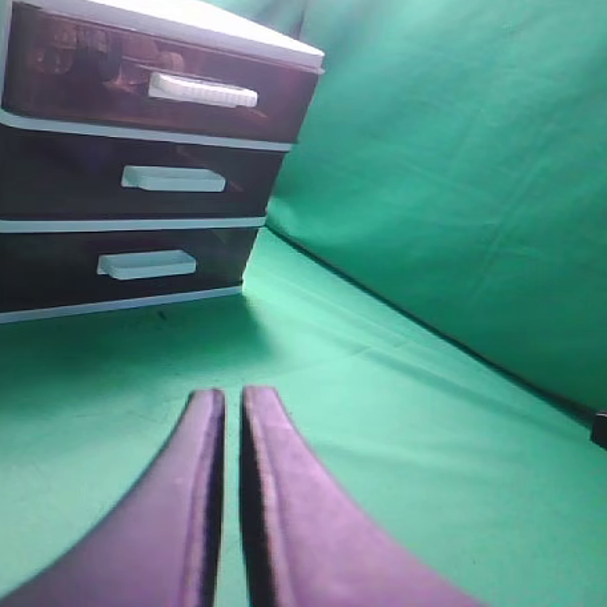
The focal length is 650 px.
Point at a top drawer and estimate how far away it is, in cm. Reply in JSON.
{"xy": [72, 68], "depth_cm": 51.1}
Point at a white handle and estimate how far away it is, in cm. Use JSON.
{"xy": [164, 87], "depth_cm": 55.1}
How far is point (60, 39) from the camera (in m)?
0.494
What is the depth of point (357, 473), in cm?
54.5
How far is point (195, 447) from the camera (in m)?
0.094
